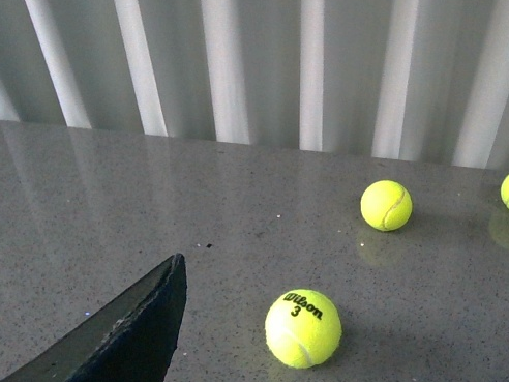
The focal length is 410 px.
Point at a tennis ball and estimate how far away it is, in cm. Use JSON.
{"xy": [304, 326], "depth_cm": 34.3}
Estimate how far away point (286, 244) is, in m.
0.52
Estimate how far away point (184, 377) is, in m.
0.36
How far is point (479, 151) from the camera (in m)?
0.70
